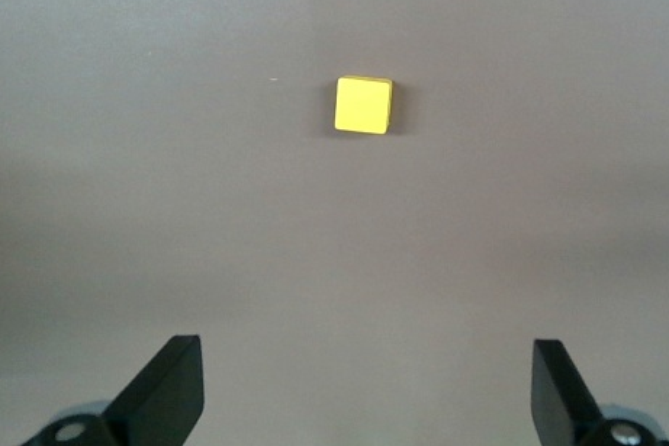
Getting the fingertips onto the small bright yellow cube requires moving 3 cm left, 7 cm up and 37 cm forward.
